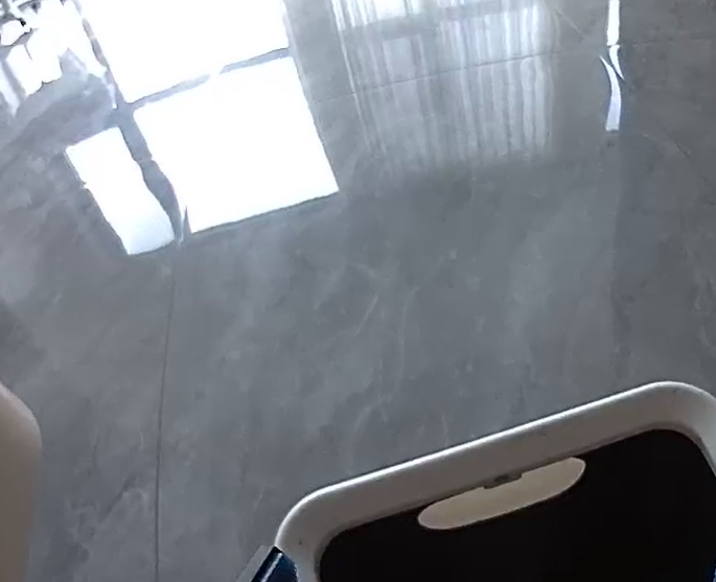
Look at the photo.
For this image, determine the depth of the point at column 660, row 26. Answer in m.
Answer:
The depth is 1.096 m.
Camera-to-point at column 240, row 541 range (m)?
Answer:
0.575 m, roughly.
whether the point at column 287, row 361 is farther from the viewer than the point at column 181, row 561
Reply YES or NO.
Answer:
YES.
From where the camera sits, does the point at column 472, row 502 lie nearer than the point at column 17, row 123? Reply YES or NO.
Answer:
YES.
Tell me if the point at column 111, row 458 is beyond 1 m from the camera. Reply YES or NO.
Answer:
NO.
